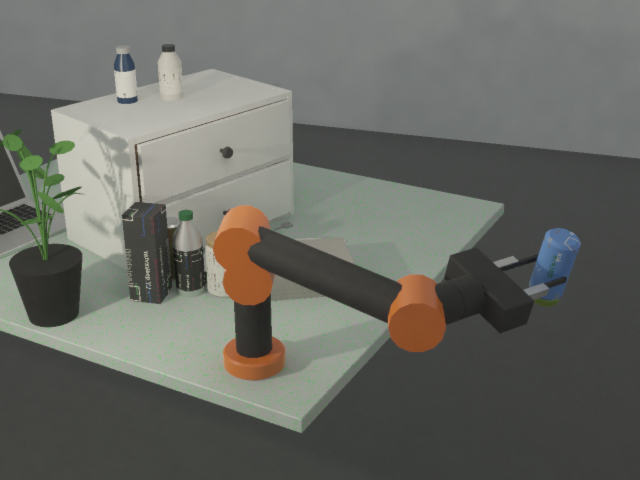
Q1. what depth is the bottle located at 125,76 at
Give it in feet. Round it. Digits only.
A1. 7

Q2. How far back from the jar located at 555,263 is the box located at 147,252 along the optical axis? Give it in feet. Round it. Digits only.
A2. 1

Q3. How far is point 135,317 from where the picture was taken? Give it in feet. Round it. Digits only.
A3. 6

